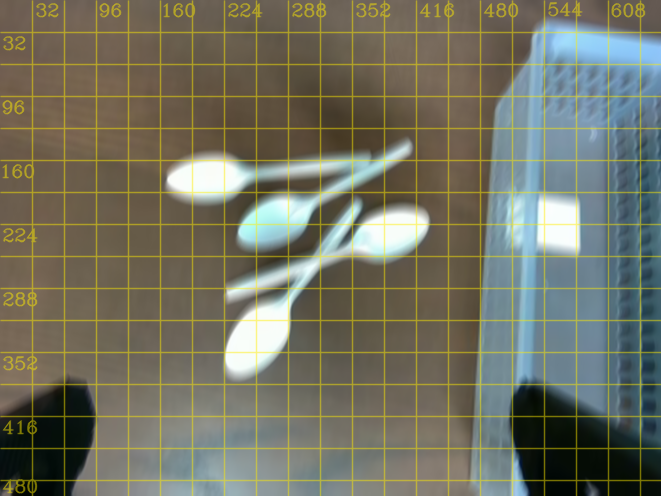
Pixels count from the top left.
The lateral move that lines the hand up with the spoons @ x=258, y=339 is 27 millimetres to the left.
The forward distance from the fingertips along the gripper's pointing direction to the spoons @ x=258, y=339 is 200 millimetres.
